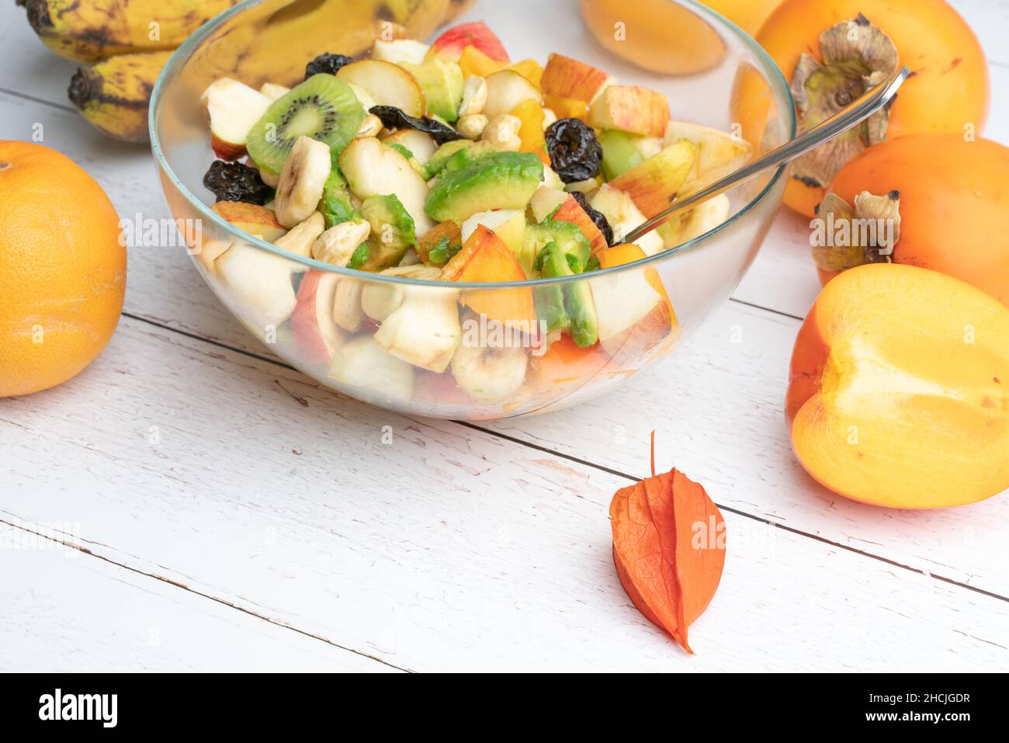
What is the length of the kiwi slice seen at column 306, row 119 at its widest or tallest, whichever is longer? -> approx. 41 mm
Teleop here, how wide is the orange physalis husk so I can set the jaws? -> approx. 34 mm
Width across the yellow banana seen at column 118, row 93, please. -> approx. 36 mm
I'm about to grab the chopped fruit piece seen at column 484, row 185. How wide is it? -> approx. 20 mm
